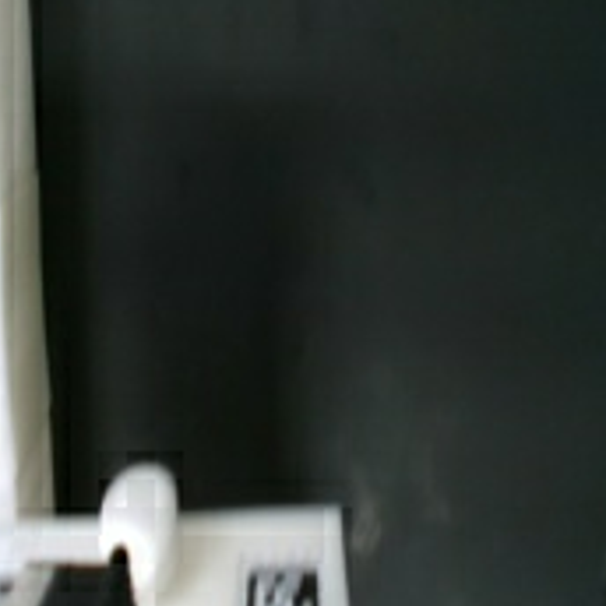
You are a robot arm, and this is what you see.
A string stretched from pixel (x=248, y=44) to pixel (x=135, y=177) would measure 0.05 meters.
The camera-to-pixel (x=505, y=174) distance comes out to 0.21 meters.
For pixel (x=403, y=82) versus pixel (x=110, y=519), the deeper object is pixel (x=403, y=82).
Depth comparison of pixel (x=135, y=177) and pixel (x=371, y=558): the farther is pixel (x=371, y=558).
